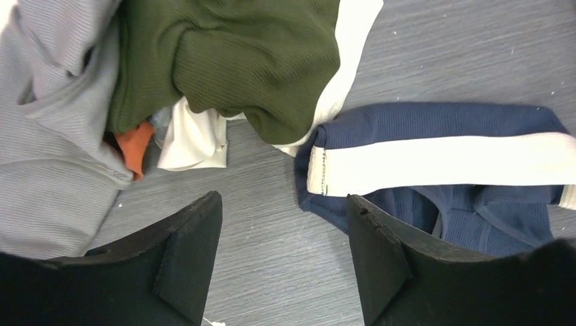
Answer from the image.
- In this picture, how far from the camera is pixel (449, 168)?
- Approximately 22.1 cm.
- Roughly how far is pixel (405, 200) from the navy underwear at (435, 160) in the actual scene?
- Approximately 3.7 cm.
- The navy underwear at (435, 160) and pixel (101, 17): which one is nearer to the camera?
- Pixel (101, 17).
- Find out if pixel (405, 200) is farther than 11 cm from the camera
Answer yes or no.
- Yes.
